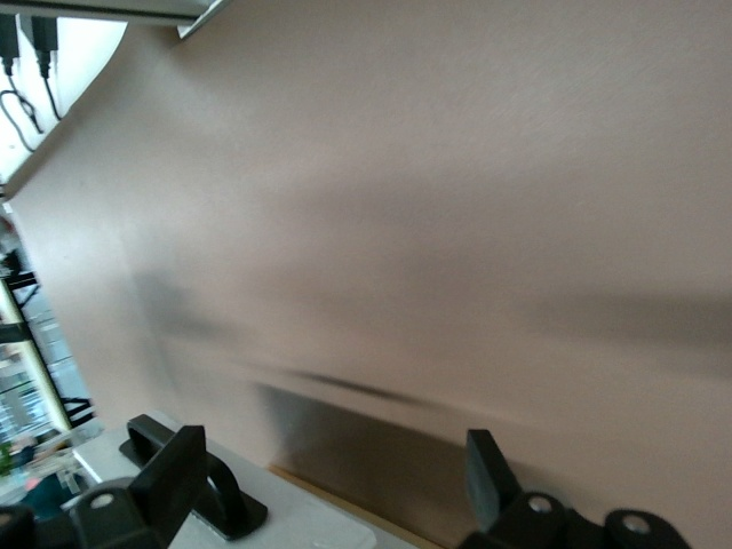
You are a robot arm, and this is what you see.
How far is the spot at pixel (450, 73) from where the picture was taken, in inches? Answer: Maybe 9.5 inches.
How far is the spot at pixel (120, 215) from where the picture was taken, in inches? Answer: Maybe 25.5 inches.
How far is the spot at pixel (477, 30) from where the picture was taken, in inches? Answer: Maybe 8.8 inches.
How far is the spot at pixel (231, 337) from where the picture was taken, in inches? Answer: Maybe 20.8 inches.
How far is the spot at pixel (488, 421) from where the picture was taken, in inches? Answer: Maybe 11.9 inches.
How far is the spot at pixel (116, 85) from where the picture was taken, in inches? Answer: Maybe 20.5 inches.
